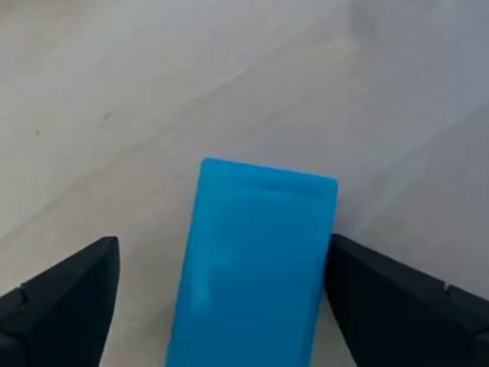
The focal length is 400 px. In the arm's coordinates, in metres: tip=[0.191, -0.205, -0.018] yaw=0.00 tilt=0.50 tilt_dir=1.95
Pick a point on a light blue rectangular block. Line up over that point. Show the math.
Light blue rectangular block: at (237, 359)
Going straight down, the gripper lands at: (227, 252)
Gap right in the picture ≈ 0.004 m
Gap up in the picture ≈ -0.023 m
Picture right, in the arm's axes = (cos(yaw), sin(yaw)) = (cos(0.00), sin(0.00)) = (1.000, 0.000)
Picture up, in the arm's axes = (-sin(yaw), cos(yaw)) = (0.000, 1.000)
Move = gap right × picture right + gap up × picture up = 0.004 × (1.000, 0.000) + (-0.023) × (0.000, 1.000) = (0.004, -0.023) m
New position = tip + move = (0.191, -0.205) + (0.004, -0.023) = (0.195, -0.228) m
Length of the move = √(0.004² + (-0.023)²) = 0.023 m
Already lined up (within 0.02 m)? 0.023 ≥ 0.02, so no
